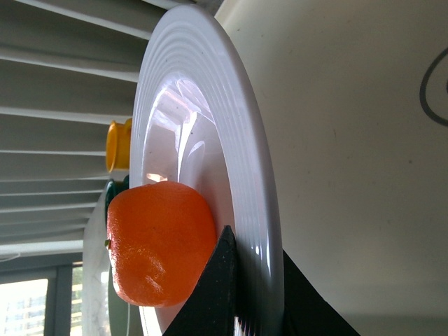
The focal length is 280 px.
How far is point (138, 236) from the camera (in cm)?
13.6
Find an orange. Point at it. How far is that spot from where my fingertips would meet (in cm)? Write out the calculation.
Where the fingertips would meet: at (246, 233), depth ≈ 10.0 cm
Orange: at (161, 241), depth ≈ 13.6 cm
Forward = object depth - fingertip depth = 13.6 - 10.0 = 3.6 cm
Right of the fingertips ≈ -3.8 cm
Down from the fingertips ≈ 1.2 cm
Straight-line distance = √(forward² + right² + down²) = √(3.6² + (-3.8)² + 1.2²) = 5.4 cm
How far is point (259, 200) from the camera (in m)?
0.066
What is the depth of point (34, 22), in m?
0.325
